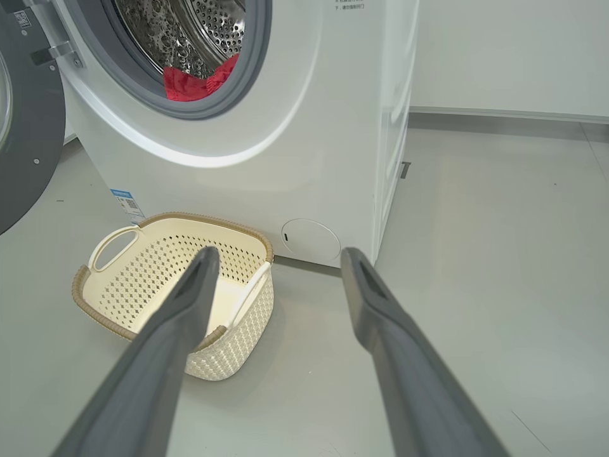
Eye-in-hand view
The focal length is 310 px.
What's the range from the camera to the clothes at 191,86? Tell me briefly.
Its depth is about 46.5 cm.

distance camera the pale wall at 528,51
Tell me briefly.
About 72.5 cm from the camera.

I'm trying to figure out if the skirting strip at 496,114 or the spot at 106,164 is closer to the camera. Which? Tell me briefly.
The spot at 106,164 sits closer.

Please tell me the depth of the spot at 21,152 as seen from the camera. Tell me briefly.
It's about 38.8 cm away.

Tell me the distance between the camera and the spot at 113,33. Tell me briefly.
The depth is 44.0 cm.

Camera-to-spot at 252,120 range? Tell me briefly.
I'd estimate 41.8 cm.

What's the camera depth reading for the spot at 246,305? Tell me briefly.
37.7 cm or so.

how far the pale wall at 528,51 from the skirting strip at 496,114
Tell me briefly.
About 15.2 cm apart.

